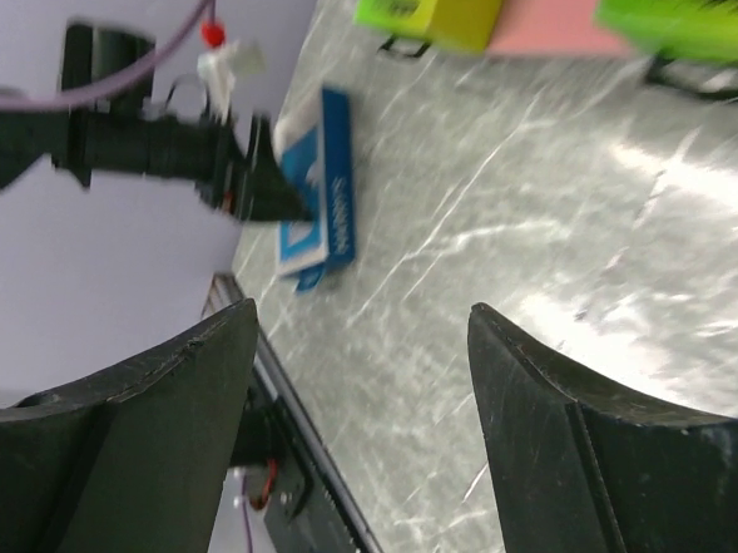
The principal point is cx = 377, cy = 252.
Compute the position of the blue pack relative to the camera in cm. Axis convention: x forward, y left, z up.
(52.5, 6.8, 12.4)
